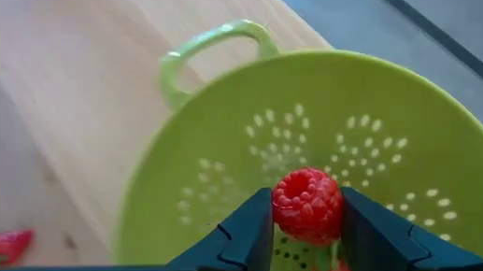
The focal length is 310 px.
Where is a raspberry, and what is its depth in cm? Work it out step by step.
Position in the image: (306, 192)
Endpoints: (307, 167), (307, 242)
Span in pixels = 242 - 167 = 75 px
Physical span ≈ 2.5 cm
Depth = focal length · physical span / span in pixels = 310 · 2.5 / 75 = 10.3 cm
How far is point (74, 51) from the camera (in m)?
0.214
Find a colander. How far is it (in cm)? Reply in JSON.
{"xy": [332, 110], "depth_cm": 15.6}
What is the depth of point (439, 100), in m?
0.127
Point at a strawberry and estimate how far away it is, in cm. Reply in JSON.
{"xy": [7, 243], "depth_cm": 28.5}
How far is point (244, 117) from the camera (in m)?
0.148
